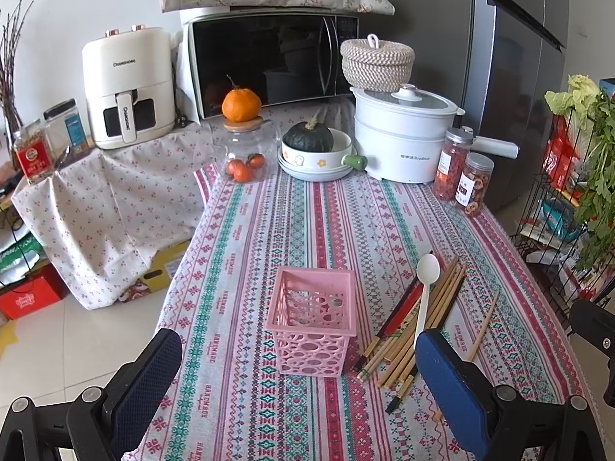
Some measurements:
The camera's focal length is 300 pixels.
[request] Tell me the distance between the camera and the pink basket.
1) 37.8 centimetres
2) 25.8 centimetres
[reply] 2
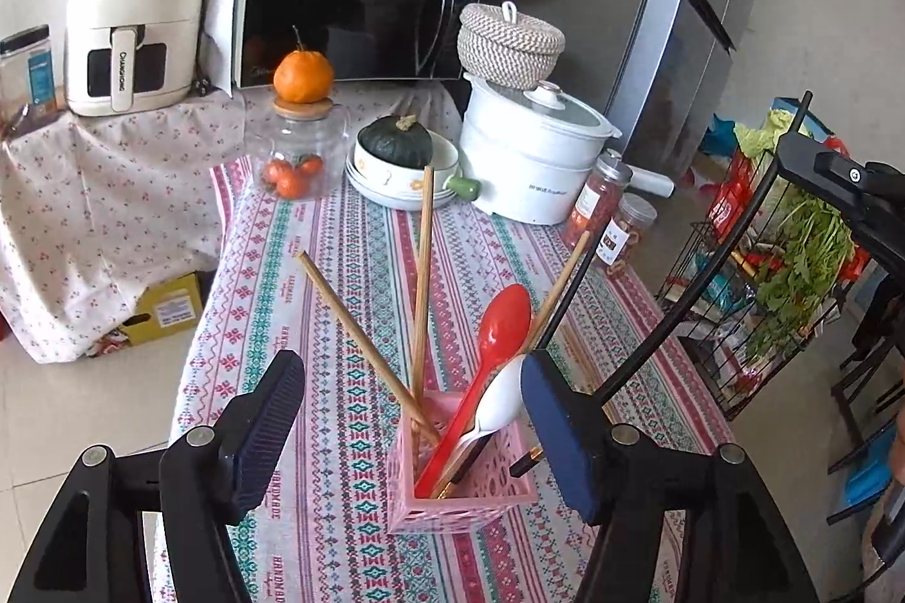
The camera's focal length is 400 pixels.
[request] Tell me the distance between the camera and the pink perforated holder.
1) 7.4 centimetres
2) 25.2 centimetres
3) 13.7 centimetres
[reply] 2
